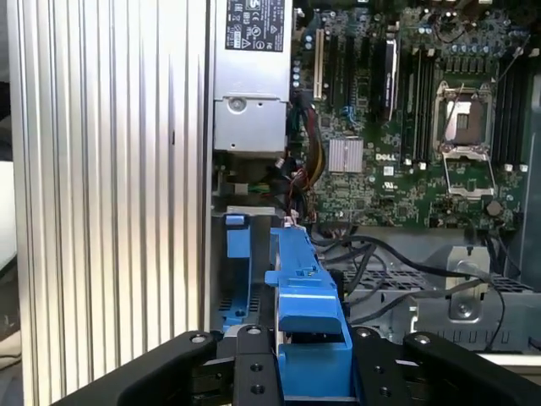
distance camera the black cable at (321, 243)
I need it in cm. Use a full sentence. The black cable at (321, 243) is at a depth of 46.2 cm.
